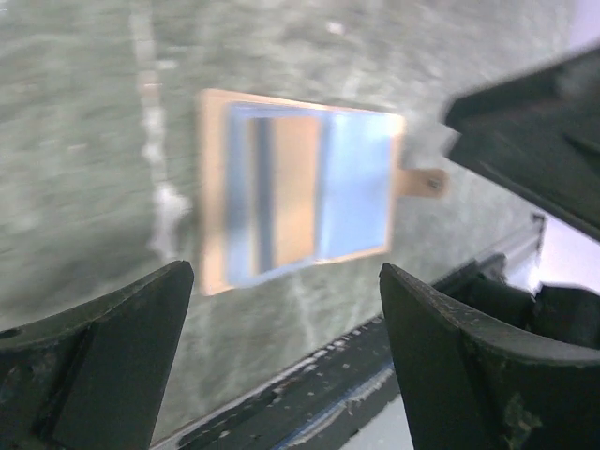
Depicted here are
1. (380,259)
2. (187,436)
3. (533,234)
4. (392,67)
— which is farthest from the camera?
(533,234)

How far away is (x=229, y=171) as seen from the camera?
19.4 centimetres

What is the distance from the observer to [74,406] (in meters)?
0.07

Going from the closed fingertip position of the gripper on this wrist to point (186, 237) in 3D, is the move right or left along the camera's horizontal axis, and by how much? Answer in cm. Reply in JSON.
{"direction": "left", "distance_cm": 5.9}

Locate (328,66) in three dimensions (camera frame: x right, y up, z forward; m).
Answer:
(0.018, 0.099, 0.225)

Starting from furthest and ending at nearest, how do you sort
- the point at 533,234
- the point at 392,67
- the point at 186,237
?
the point at 533,234 → the point at 392,67 → the point at 186,237

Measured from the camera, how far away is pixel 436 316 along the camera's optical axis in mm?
95

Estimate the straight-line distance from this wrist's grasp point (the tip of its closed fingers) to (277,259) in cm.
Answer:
8.4

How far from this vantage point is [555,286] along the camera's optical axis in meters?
0.38

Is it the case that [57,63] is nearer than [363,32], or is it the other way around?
[57,63]

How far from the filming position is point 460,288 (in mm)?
426

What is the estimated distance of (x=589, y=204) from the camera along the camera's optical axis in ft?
0.40

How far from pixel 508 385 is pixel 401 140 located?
25.4 centimetres

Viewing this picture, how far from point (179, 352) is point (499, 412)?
6.71 inches

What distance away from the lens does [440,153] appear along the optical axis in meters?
0.34

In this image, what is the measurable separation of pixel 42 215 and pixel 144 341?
0.252 ft

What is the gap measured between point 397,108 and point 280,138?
0.387ft

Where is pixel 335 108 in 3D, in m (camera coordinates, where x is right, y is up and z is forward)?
(0.023, 0.077, 0.236)

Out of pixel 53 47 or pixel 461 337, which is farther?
pixel 53 47

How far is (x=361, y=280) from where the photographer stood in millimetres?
300

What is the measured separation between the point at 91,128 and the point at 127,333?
0.09 metres

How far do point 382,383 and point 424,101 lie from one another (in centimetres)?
26.2

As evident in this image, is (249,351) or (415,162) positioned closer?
(249,351)

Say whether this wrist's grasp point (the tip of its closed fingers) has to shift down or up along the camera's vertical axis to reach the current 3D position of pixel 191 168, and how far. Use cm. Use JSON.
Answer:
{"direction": "up", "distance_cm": 4.8}

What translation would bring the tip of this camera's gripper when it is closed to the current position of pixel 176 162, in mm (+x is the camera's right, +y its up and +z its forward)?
(-59, 50, 25)

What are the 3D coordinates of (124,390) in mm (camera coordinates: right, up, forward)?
(-45, -42, 93)

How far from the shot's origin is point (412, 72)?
284mm
